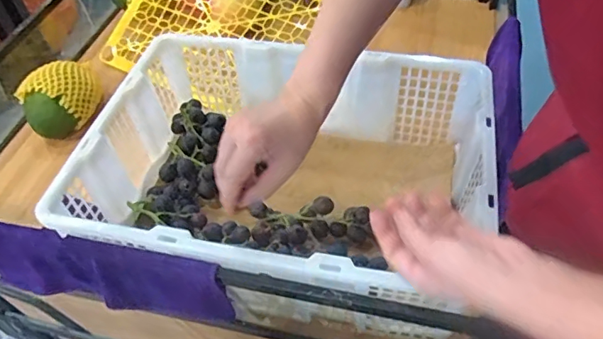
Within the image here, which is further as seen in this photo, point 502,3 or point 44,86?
point 502,3

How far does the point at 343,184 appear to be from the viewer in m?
0.746

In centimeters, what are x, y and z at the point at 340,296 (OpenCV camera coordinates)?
(3.9, 12.7, 50.9)

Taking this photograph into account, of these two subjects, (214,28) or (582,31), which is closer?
(582,31)

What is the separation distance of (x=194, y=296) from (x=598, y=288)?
0.401 metres

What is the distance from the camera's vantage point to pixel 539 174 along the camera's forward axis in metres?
0.436

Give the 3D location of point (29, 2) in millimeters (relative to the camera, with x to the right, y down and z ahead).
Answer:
(-1098, -675, 2094)

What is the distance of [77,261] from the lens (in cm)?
58.5

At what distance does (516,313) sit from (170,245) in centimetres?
32.2

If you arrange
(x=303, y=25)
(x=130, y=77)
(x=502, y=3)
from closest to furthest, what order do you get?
1. (x=130, y=77)
2. (x=303, y=25)
3. (x=502, y=3)

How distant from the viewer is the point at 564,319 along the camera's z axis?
328mm

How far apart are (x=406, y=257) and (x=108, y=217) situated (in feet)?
1.292

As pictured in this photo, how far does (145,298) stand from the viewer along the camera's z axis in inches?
23.02

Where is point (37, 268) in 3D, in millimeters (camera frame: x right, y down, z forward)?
(-312, 117, 610)

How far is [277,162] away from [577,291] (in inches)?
10.60

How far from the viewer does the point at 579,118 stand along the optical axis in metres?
0.312

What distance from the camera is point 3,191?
0.762 m

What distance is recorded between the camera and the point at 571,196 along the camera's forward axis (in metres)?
0.395

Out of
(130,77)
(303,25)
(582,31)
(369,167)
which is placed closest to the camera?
(582,31)

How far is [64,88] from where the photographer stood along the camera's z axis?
2.631 feet

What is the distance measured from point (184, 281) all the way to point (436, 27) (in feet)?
2.372

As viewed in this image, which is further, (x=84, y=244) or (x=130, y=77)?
(x=130, y=77)

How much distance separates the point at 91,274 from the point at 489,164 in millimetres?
469
